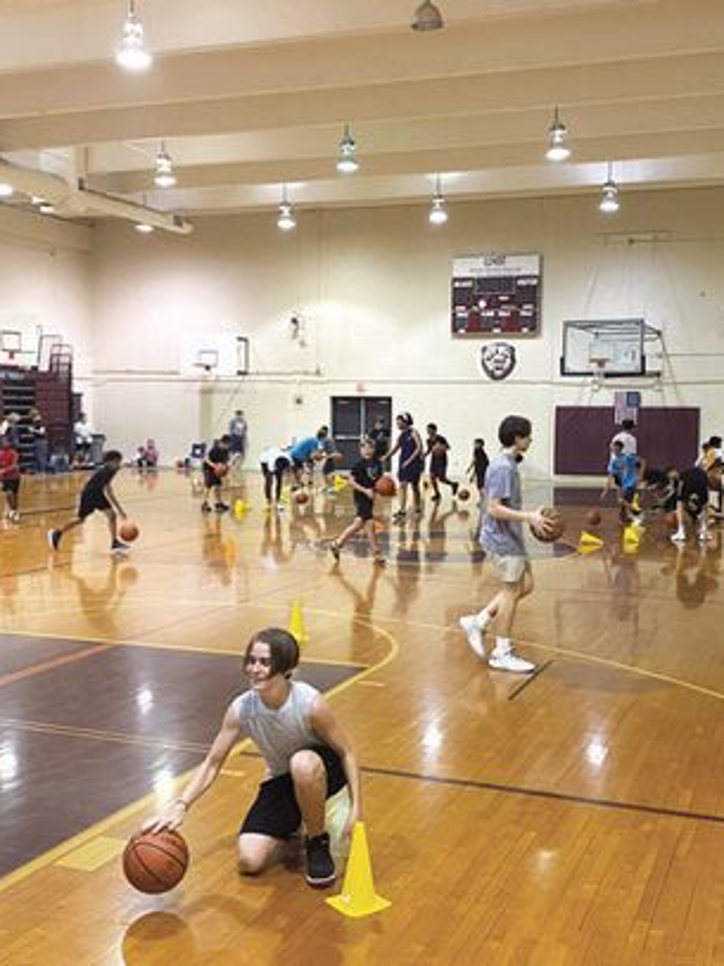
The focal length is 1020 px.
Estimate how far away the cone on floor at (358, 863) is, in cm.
386.5
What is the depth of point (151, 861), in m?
3.820
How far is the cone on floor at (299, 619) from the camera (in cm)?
825.8
